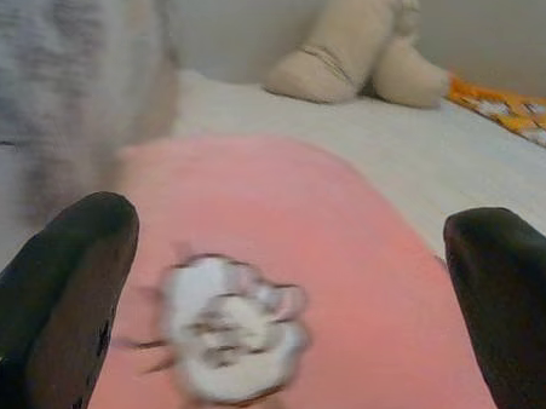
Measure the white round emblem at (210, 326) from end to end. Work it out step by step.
Real span ~ 7.1 cm
Endpoints: (161, 306), (298, 363)
Span in the image = sqrt((298 - 161)**2 + (363 - 306)**2) = 148 px
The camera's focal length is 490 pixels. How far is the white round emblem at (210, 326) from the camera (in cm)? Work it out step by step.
Depth = focal length * real span / span in the image = 490 * 7.1 / 148 = 23.5 cm
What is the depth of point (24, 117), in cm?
24.6
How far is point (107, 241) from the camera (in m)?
0.084
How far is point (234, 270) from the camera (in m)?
0.264
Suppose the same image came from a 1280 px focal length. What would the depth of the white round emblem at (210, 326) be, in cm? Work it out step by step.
Depth = focal length * real span / span in the image = 1280 * 7.1 / 148 = 61.4 cm
